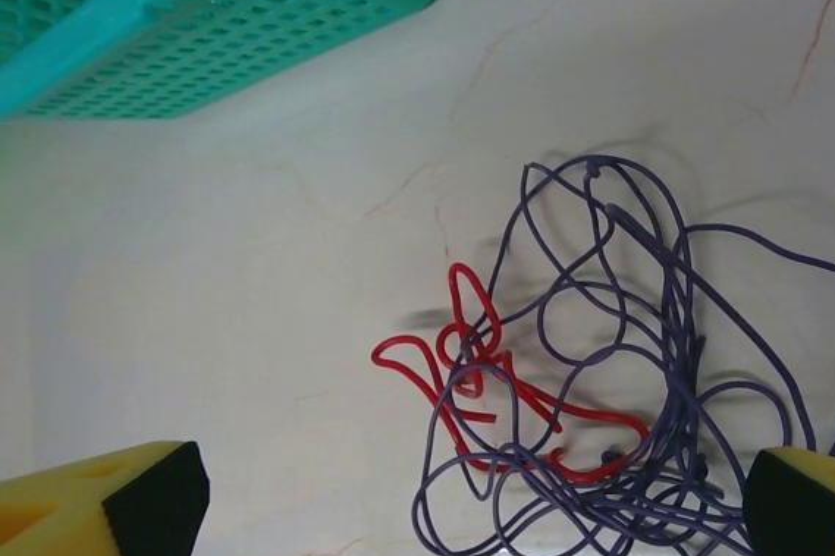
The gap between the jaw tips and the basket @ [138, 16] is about 0.142 m.
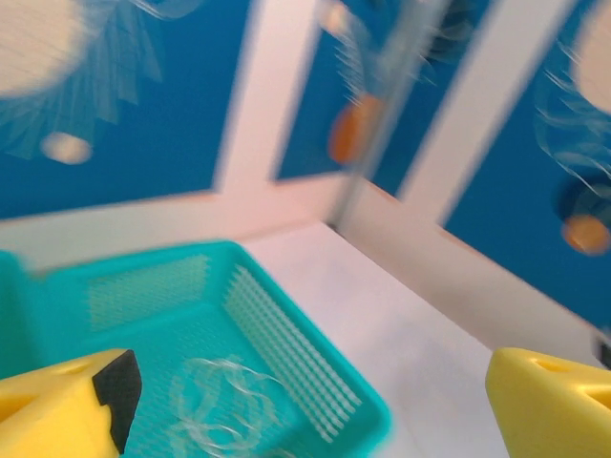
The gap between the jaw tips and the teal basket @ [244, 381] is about 0.434 m.
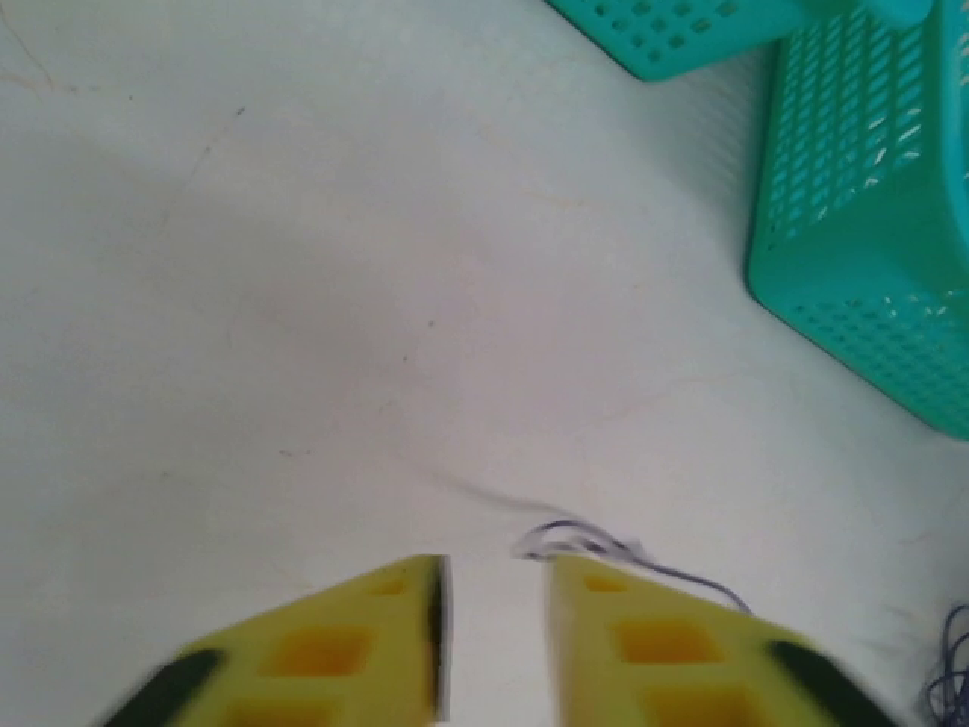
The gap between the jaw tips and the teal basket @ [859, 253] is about 0.214 m.
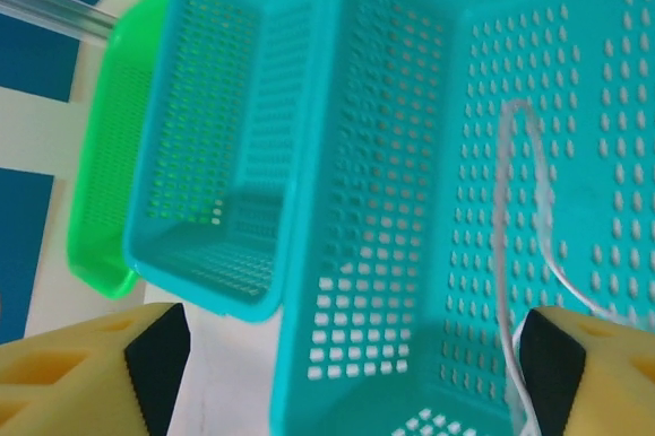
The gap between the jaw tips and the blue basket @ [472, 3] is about 0.290 m.
